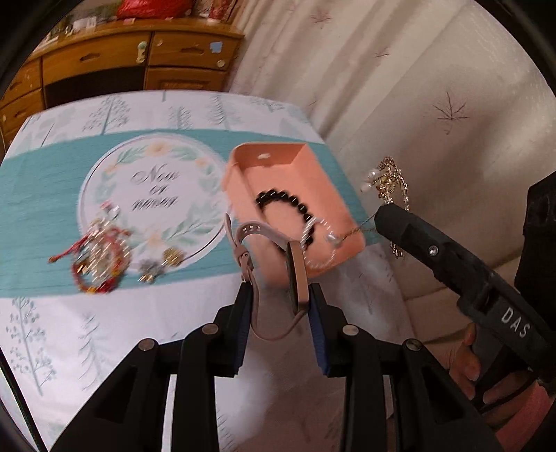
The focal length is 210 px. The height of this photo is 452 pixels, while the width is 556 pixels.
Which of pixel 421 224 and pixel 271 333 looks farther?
pixel 271 333

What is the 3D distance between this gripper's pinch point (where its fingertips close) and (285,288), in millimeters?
105

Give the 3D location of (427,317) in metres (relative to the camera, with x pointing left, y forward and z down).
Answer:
(-0.252, 0.275, 0.138)

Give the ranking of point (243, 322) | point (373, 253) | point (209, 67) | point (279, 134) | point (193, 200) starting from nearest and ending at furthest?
point (243, 322), point (193, 200), point (373, 253), point (279, 134), point (209, 67)

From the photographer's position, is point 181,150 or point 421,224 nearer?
point 421,224

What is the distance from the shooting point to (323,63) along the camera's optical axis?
1.249 feet

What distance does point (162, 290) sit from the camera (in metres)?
0.177

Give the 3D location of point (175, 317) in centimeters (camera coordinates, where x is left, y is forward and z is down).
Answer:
(9.4, 17.2, 7.6)

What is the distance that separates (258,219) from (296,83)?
18.79 inches

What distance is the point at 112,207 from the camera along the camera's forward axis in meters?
0.184

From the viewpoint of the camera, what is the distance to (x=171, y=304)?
17.6cm

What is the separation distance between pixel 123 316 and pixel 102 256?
0.062 metres

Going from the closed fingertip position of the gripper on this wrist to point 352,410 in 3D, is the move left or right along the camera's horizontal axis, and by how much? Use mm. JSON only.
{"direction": "right", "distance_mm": 20}

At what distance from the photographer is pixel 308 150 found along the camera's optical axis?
11.52 inches

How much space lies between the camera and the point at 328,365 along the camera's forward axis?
63 millimetres

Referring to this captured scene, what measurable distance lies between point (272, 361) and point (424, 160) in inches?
13.12

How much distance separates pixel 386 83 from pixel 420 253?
1.200 feet

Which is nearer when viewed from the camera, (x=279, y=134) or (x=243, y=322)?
(x=243, y=322)

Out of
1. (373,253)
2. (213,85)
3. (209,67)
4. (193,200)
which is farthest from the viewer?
(213,85)

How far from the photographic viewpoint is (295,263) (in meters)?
0.117

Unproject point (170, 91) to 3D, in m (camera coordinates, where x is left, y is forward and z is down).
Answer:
(0.207, 0.305, -0.279)

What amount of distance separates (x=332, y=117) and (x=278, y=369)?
47.6cm

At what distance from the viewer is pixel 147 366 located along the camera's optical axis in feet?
0.168

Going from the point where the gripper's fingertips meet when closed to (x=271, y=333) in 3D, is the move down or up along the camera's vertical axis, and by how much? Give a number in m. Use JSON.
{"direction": "down", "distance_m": 0.066}

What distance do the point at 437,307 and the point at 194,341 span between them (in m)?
0.356

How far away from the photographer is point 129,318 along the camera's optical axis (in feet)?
0.494

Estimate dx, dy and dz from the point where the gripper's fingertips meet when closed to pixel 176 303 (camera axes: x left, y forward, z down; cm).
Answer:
(9.4, 4.7, 2.9)
